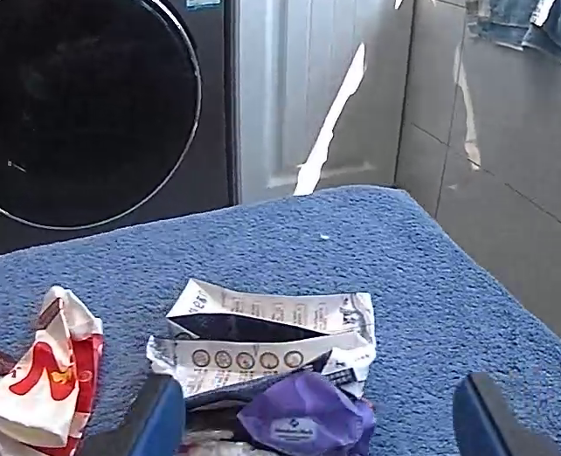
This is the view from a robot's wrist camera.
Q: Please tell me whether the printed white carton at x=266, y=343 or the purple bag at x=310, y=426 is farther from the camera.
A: The printed white carton.
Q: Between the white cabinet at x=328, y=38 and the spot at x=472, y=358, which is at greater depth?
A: The white cabinet at x=328, y=38.
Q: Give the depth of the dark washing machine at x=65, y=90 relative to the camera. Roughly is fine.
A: 85 centimetres.
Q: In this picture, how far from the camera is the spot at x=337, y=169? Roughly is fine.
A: 123 centimetres.
